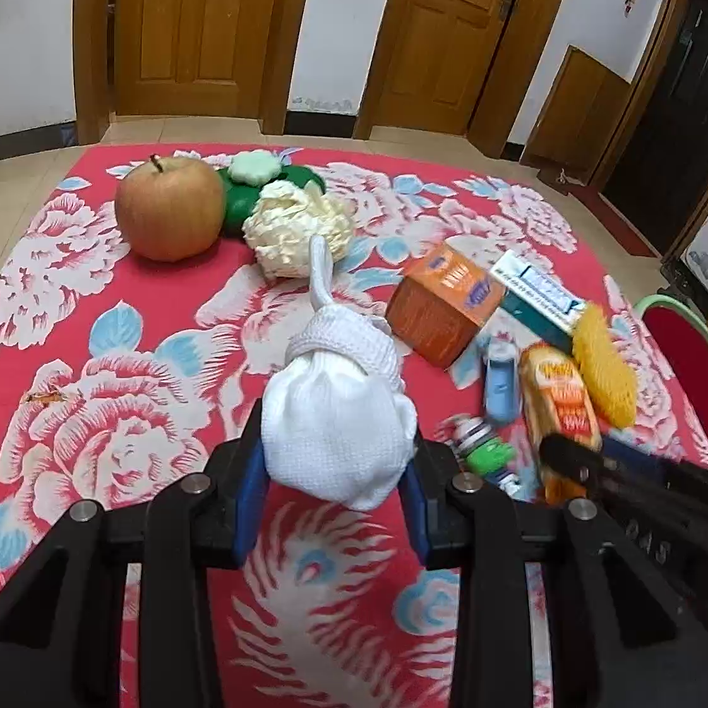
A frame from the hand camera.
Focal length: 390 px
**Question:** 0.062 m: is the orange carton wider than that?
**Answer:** no

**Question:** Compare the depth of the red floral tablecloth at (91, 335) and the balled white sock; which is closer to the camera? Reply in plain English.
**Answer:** Of the balled white sock and the red floral tablecloth, the one nearer the lens is the balled white sock.

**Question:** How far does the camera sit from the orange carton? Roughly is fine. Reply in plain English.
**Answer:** From where the picture was taken, the orange carton is about 0.20 m away.

